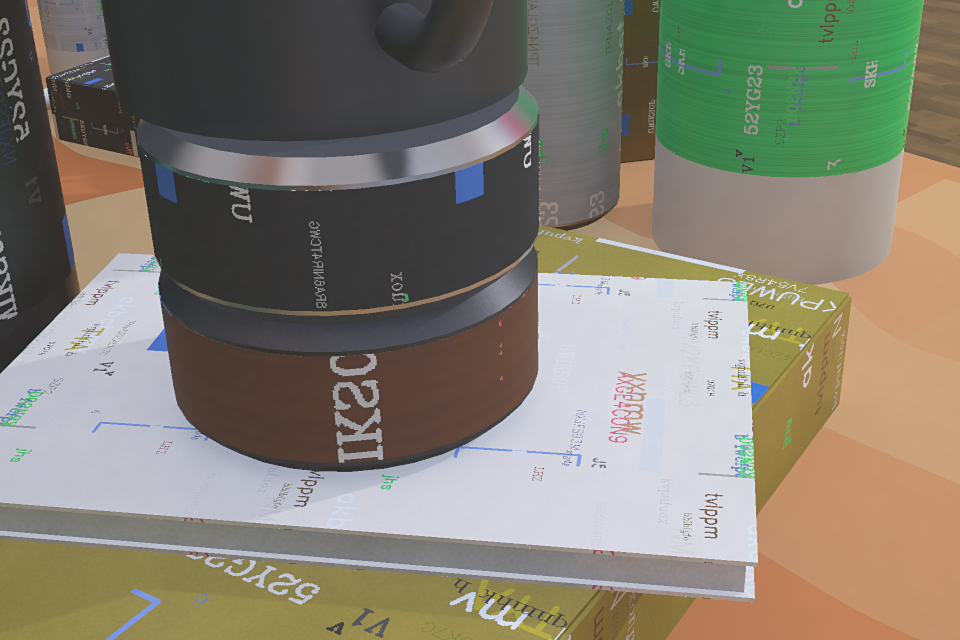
what depth is point x=386, y=52 at
approximately 24.3 centimetres
Which is farther away in this picture, point x=32, y=65 or the can located at x=346, y=215?
point x=32, y=65
More than 40 centimetres between the camera and the book located at x=503, y=504?
no
If I'm looking through this camera, how far away is point x=423, y=631?
approximately 24.3 centimetres
For the log: distance between the book located at x=503, y=504 and the can located at x=346, y=215?
approximately 6.7 centimetres
Does the gap between the lens and point x=220, y=7 exceed 20 centimetres?
yes
